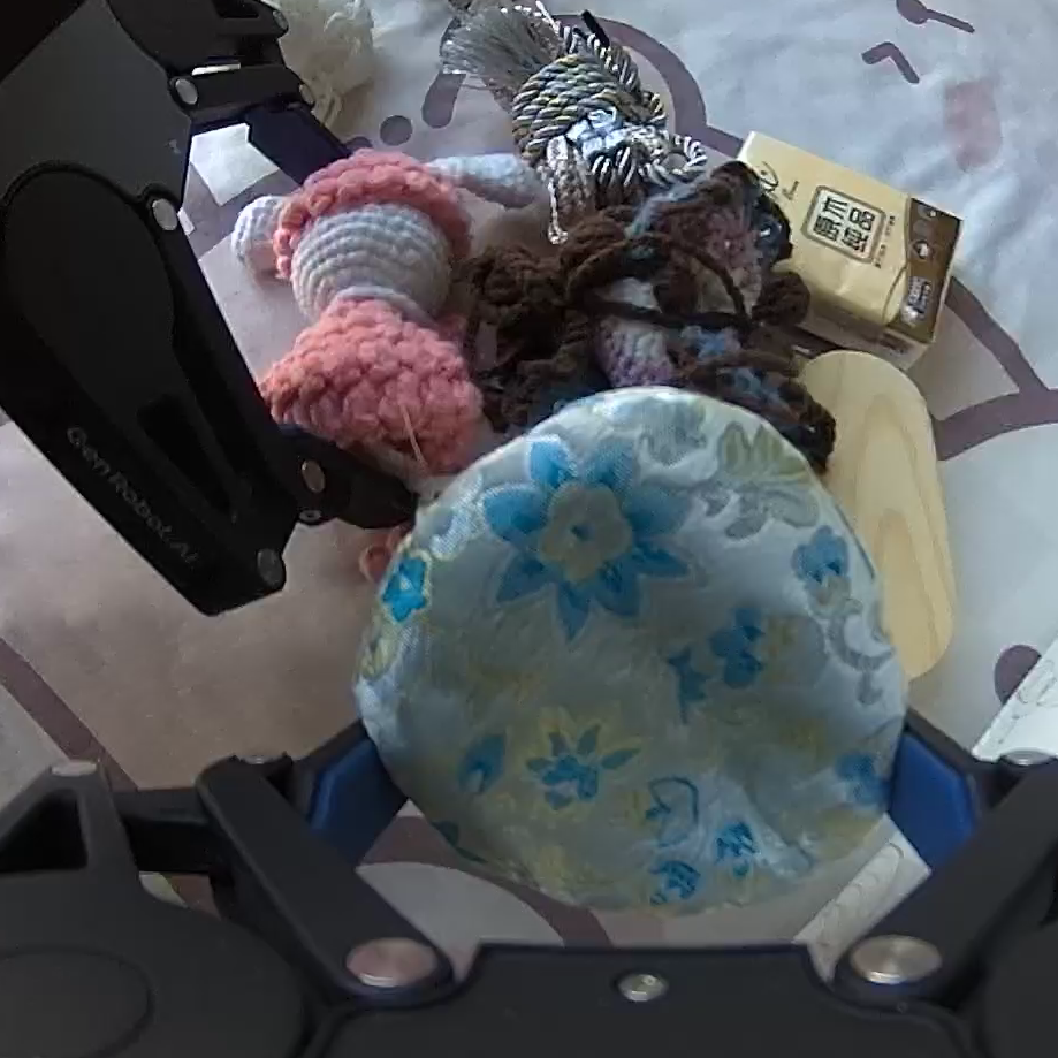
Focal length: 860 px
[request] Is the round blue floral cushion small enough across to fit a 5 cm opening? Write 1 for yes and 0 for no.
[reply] 0
